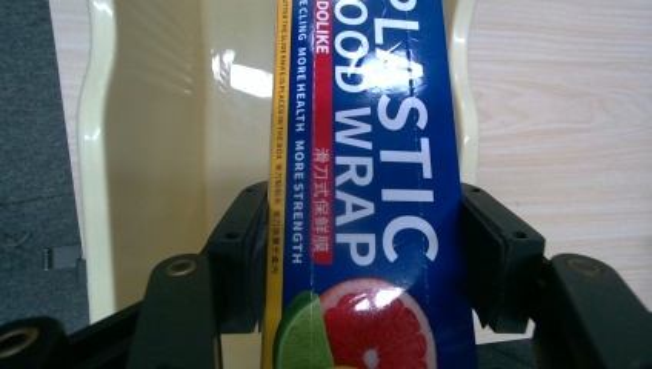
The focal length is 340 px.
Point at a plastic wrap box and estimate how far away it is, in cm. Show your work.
Location: (369, 191)
Endpoints: (286, 184), (460, 184)
Apparent span = 460 − 286 = 174 px
Real span ≈ 4.7 cm
Depth = focal length × real span ÷ apparent span = 340 × 4.7 ÷ 174 = 9.2 cm
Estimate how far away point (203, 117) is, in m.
0.269
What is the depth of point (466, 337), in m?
0.081
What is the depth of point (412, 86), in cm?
9.9
